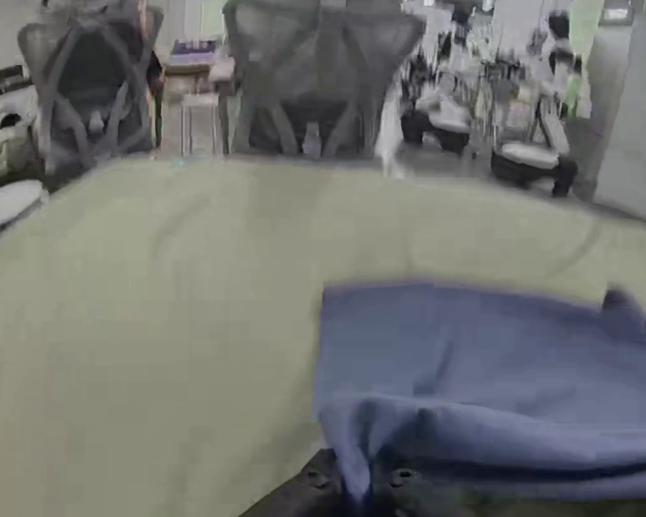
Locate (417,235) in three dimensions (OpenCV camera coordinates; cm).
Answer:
(16.8, -4.4, 63.6)

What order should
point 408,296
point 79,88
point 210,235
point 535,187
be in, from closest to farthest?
1. point 408,296
2. point 210,235
3. point 79,88
4. point 535,187

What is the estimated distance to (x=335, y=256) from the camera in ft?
1.803

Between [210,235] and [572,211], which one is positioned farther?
[572,211]

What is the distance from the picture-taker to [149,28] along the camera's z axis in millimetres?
1052

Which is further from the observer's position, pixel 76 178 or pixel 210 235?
pixel 76 178

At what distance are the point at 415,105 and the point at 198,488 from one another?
376.6 cm

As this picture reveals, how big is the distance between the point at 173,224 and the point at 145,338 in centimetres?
29.7

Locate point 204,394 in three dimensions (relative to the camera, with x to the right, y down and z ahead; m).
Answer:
(-0.115, 0.126, 0.317)

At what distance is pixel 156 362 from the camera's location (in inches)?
13.68

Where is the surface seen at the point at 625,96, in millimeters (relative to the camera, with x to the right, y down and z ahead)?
(2387, -1423, 2088)

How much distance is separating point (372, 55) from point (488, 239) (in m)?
0.578

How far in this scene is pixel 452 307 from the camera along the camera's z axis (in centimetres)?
42.2

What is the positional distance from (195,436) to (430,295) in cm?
31.8

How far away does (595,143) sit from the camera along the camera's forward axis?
2.547 metres

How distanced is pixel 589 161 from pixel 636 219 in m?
0.697

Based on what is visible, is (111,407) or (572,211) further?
(572,211)

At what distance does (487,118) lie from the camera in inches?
134.08

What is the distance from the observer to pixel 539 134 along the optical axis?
2775 mm

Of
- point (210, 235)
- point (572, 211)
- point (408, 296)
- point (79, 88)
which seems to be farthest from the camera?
point (79, 88)

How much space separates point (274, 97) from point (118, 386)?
0.883m

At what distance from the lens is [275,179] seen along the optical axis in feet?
2.767

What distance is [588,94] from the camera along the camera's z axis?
8.547 feet
